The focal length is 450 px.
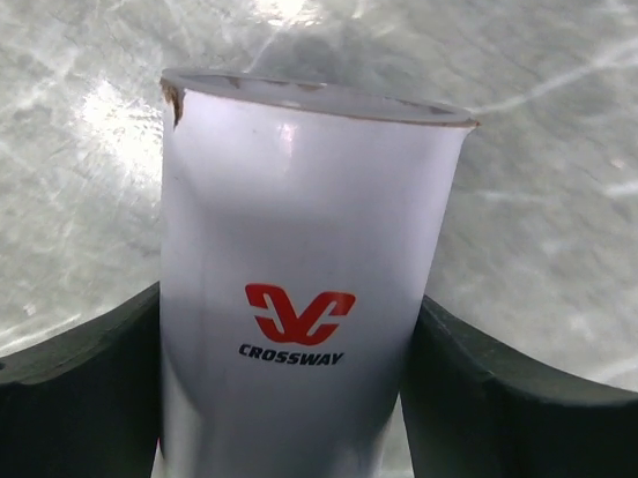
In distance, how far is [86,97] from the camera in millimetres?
137

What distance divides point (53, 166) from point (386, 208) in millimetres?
116

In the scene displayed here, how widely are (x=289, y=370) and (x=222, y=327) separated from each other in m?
0.016

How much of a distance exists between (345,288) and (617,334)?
0.151m

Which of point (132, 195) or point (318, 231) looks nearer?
point (318, 231)

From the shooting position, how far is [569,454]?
0.179ft

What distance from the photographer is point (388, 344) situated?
0.337ft

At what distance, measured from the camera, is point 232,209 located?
0.083 metres

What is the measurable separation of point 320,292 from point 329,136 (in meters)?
0.030

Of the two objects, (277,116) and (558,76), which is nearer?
(277,116)

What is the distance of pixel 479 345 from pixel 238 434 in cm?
5.4

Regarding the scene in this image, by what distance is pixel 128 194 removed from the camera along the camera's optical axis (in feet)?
0.489

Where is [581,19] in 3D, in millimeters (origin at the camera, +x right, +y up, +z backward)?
(81, 68, -140)

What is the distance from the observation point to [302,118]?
7.8cm

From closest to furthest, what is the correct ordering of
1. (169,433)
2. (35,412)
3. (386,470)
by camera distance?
(35,412), (169,433), (386,470)

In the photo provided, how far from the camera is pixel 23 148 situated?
0.141 meters

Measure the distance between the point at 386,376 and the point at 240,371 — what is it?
0.035 meters

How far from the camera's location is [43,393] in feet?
0.223

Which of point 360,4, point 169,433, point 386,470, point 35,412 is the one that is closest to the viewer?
point 35,412

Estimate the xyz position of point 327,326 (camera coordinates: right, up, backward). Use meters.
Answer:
(0.002, -0.017, -0.091)

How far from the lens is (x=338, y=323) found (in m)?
0.092

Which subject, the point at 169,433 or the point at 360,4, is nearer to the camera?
the point at 169,433

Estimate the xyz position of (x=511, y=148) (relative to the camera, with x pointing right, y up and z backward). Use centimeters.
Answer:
(6.5, 3.1, -15.3)
